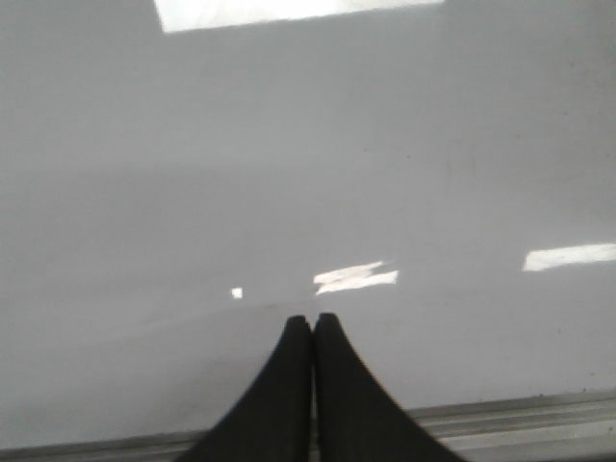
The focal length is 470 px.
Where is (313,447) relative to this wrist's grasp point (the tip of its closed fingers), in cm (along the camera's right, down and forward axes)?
(0.0, 1.3, -2.3)

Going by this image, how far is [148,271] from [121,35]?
0.079m

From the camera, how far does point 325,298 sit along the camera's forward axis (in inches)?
6.25

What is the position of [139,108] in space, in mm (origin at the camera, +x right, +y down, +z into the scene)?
(-57, -37, 157)

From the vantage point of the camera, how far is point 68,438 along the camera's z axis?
0.148 metres

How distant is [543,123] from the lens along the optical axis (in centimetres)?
16.2

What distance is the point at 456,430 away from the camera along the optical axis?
15.0 centimetres

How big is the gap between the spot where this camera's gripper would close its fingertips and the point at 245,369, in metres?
0.047

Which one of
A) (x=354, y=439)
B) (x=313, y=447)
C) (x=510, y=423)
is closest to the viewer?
(x=354, y=439)

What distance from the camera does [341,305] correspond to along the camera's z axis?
0.158 m

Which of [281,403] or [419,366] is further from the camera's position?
[419,366]

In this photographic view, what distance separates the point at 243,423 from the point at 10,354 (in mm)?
124

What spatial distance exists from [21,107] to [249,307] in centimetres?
10.0

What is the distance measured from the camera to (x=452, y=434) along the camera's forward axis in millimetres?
150

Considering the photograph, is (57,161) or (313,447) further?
(57,161)

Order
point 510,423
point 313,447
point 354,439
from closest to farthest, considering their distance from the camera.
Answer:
point 354,439, point 313,447, point 510,423

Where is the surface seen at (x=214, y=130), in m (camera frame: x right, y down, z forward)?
(-0.033, -0.030, 0.157)

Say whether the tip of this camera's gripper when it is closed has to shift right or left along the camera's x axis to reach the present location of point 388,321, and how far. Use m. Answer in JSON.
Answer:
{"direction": "right", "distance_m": 0.025}

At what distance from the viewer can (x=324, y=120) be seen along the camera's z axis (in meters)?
0.160

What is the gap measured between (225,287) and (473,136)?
9.8 cm

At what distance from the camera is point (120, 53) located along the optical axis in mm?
157

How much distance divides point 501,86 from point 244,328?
0.393 feet

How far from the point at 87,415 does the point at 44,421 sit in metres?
0.013

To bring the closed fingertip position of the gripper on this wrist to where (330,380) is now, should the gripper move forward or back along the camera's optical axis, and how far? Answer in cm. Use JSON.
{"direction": "back", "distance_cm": 3.4}

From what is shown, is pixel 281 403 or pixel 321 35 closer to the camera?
pixel 281 403

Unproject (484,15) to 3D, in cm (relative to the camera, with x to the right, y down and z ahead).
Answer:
(5.9, -7.0, 16.1)

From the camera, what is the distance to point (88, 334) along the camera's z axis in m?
0.156
